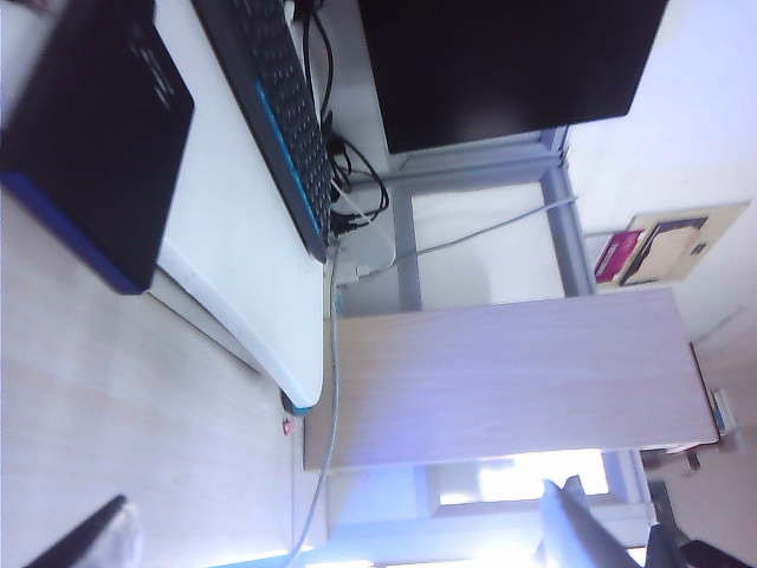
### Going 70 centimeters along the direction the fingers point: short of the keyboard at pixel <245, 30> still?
No

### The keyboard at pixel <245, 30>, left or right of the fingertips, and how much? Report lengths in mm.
Close to 90 millimeters to the left.

